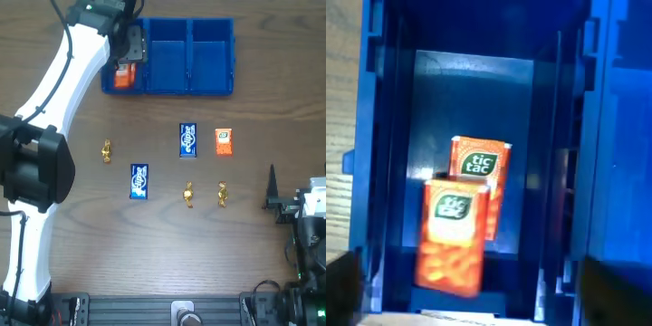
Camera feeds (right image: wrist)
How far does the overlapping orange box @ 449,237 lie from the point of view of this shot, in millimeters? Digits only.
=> 153
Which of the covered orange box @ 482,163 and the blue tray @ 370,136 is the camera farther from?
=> covered orange box
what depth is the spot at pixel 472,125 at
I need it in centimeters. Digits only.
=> 19.3
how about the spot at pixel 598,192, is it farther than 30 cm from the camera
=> nope
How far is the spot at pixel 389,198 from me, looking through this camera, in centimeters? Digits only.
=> 13.7
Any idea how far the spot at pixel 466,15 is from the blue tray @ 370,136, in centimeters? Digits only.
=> 7.7
